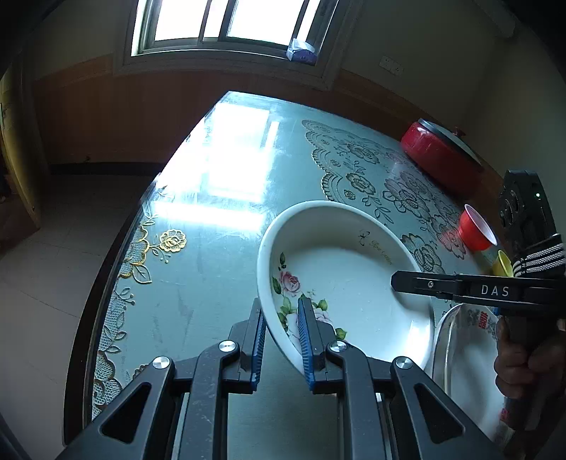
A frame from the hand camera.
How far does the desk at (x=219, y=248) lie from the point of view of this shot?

The desk at (x=219, y=248) sits about 18.9 cm away.

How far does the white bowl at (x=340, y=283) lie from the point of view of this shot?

The white bowl at (x=340, y=283) sits about 16.2 cm away.

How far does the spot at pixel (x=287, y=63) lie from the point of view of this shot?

The spot at pixel (x=287, y=63) sits about 90.2 cm away.

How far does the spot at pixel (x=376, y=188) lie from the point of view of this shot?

The spot at pixel (x=376, y=188) sits about 34.8 cm away.

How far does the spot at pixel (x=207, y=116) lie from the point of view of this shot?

The spot at pixel (x=207, y=116) sits about 38.1 cm away.

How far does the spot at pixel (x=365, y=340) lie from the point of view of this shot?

The spot at pixel (x=365, y=340) sits about 13.8 cm away.

